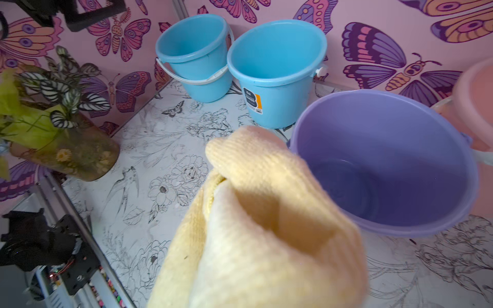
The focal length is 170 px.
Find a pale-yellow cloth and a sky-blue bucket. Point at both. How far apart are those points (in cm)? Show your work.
Pale-yellow cloth: pixel (252, 252), depth ≈ 4.8 cm
Sky-blue bucket: pixel (190, 45), depth ≈ 57.6 cm
Gap in the image plane ≈ 39.5 cm
Depth gap = 57.6 − 4.8 = 52.8 cm
Distance = √(gap in the image plane² + depth gap²) = √(39.5² + 52.8²) = 65.9 cm
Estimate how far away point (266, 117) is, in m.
0.448
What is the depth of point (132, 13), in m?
0.605
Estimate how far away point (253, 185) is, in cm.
6.6
